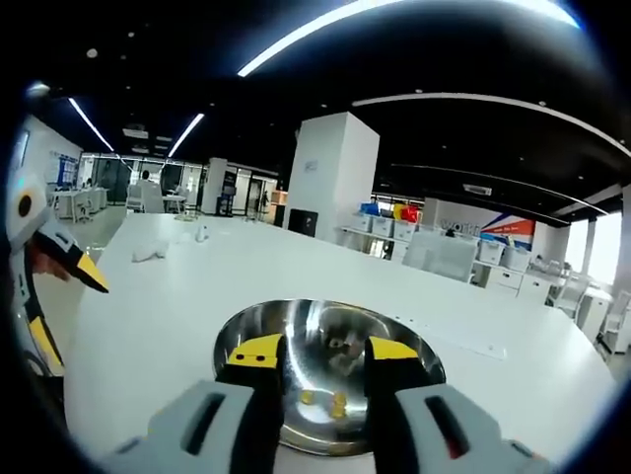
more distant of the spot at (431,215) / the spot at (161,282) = spot at (431,215)
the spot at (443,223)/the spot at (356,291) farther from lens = spot at (443,223)
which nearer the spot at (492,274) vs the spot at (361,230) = spot at (492,274)
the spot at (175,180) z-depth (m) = 6.00
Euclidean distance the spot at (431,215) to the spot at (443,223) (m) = 0.62
